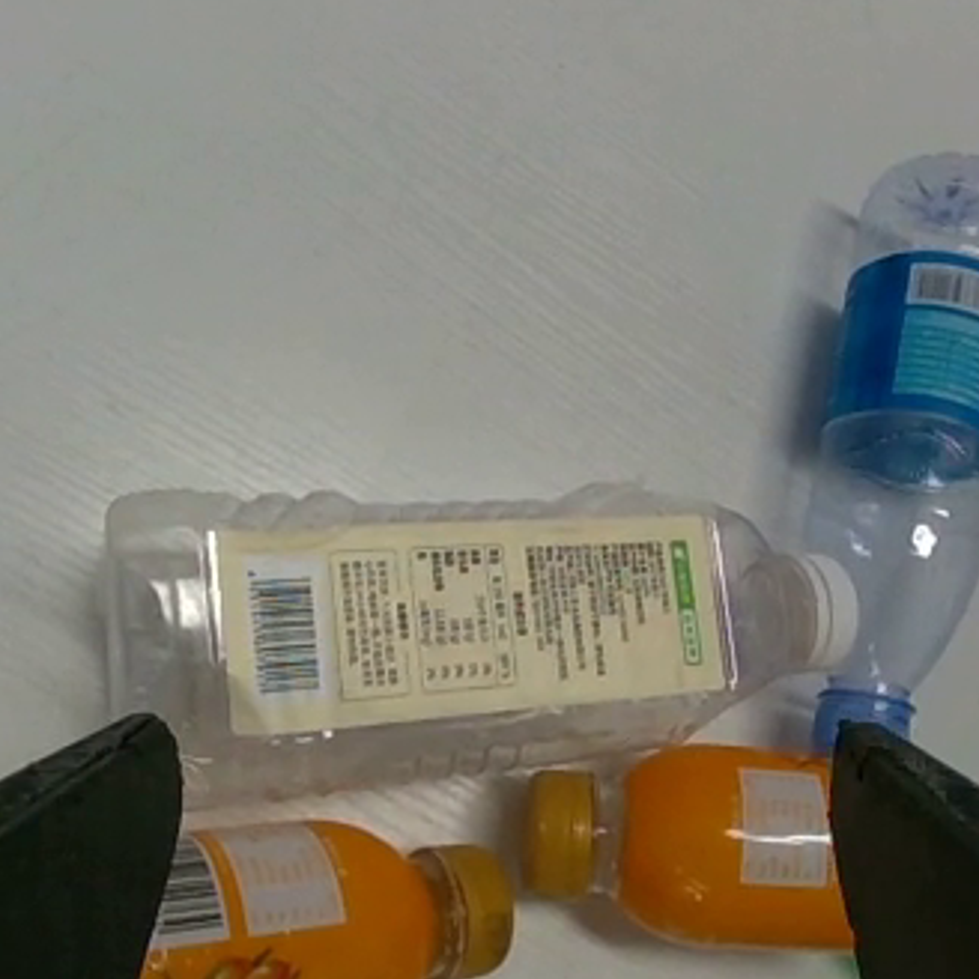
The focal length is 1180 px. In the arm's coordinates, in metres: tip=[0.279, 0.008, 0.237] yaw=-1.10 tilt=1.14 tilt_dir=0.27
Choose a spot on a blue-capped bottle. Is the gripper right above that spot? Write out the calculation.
Blue-capped bottle: at (926, 356)
Where the gripper would land: (265, 802)
Error right in the picture ≈ 0.216 m
Error up in the picture ≈ 0.157 m
Picture right, in the arm's axes = (cos(yaw), sin(yaw)) = (cos(-1.10), sin(-1.10)) = (0.454, -0.891)
Picture up, in the arm's axes = (-sin(yaw), cos(yaw)) = (0.891, 0.454)
Move = error right * picture right + error up * picture up = 0.216 * (0.454, -0.891) + 0.157 * (0.891, 0.454) = (0.238, -0.121) m
Target = tip + move = (0.279, 0.008) + (0.238, -0.121) = (0.517, -0.113) m
Distance to move = sqrt(0.238^2 + (-0.121)^2) = 0.267 m
Lined up (within 0.02 m)? 0.267 >= 0.02, so no
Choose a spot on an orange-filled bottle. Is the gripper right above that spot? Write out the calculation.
Orange-filled bottle: at (302, 932)
Where the gripper would land: (265, 802)
Error right in the picture ≈ 0.011 m
Error up in the picture ≈ -0.032 m
Picture right, in the arm's axes = (cos(yaw), sin(yaw)) = (cos(-1.10), sin(-1.10)) = (0.454, -0.891)
Picture up, in the arm's axes = (-sin(yaw), cos(yaw)) = (0.891, 0.454)
Move = error right * picture right + error up * picture up = 0.011 * (0.454, -0.891) + (-0.032) * (0.891, 0.454) = (-0.024, -0.024) m
Target = tip + move = (0.279, 0.008) + (-0.024, -0.024) = (0.255, -0.016) m
Distance to move = sqrt((-0.024)^2 + (-0.024)^2) = 0.034 m
Lined up (within 0.02 m)? 0.034 >= 0.02, so no
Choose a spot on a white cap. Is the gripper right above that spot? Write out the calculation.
White cap: at (840, 616)
Where the gripper would land: (265, 802)
Error right in the picture ≈ 0.178 m
Error up in the picture ≈ 0.063 m
Picture right, in the arm's axes = (cos(yaw), sin(yaw)) = (cos(-1.10), sin(-1.10)) = (0.454, -0.891)
Picture up, in the arm's axes = (-sin(yaw), cos(yaw)) = (0.891, 0.454)
Move = error right * picture right + error up * picture up = 0.178 * (0.454, -0.891) + 0.063 * (0.891, 0.454) = (0.137, -0.130) m
Target = tip + move = (0.279, 0.008) + (0.137, -0.130) = (0.416, -0.122) m
Distance to move = sqrt(0.137^2 + (-0.130)^2) = 0.189 m
Lined up (within 0.02 m)? 0.189 >= 0.02, so no
